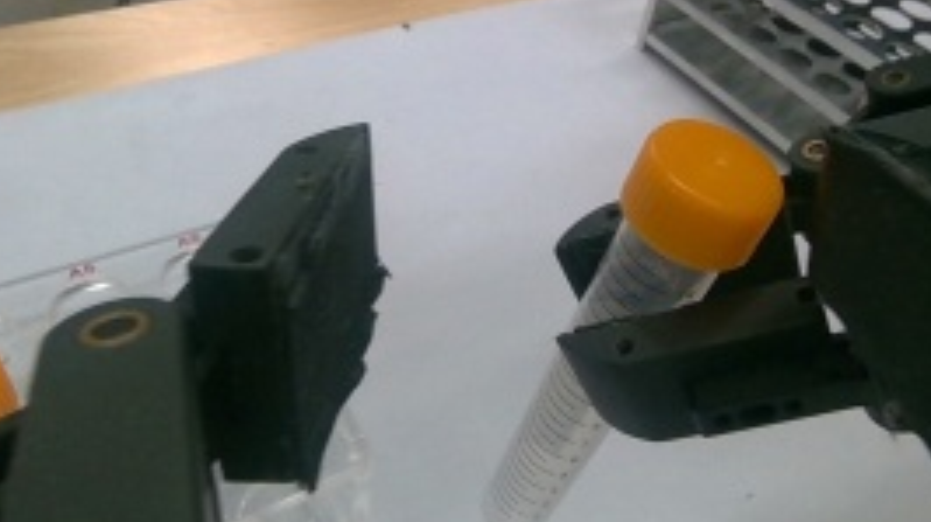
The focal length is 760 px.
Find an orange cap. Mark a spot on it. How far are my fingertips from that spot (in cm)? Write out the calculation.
Where the fingertips would meet: pixel (584, 181), depth ≈ 11.2 cm
Orange cap: pixel (701, 194), depth ≈ 10.1 cm
Forward = object depth - fingertip depth = 10.1 - 11.2 = -1.1 cm
Right of the fingertips ≈ 1.5 cm
Down from the fingertips ≈ 0.2 cm
Straight-line distance = √(forward² + right² + down²) = √((-1.1)² + 1.5² + 0.2²) = 1.9 cm
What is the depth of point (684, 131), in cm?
10.9
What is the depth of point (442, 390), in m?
0.252
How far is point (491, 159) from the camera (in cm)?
34.4
